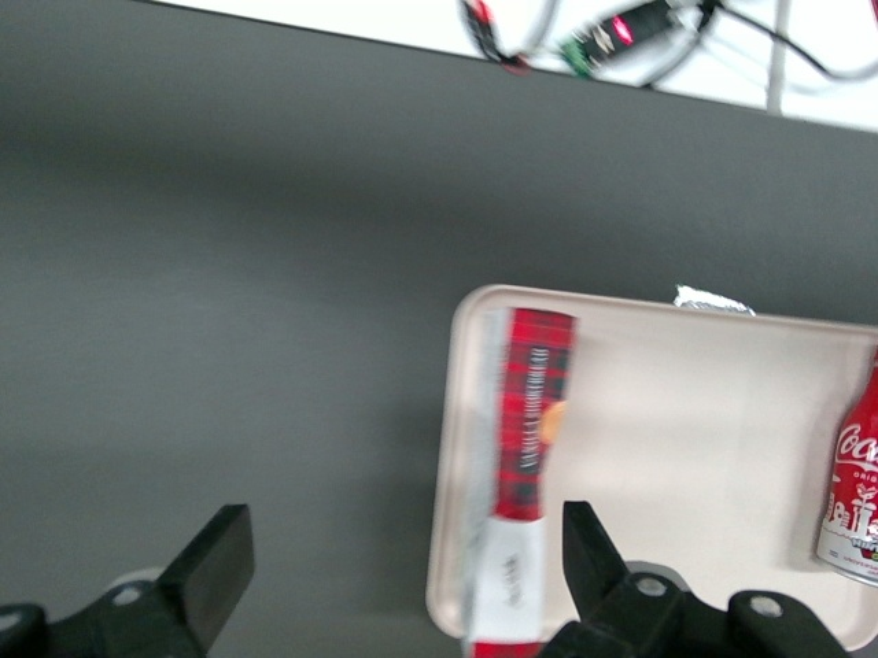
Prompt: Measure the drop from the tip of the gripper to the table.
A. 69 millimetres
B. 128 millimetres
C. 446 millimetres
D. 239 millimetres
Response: D

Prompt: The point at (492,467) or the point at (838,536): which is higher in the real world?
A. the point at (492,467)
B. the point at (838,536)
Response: A

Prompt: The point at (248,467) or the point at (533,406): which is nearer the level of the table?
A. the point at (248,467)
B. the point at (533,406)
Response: A

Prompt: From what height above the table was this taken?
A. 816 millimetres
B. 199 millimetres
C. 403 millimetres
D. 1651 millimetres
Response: C

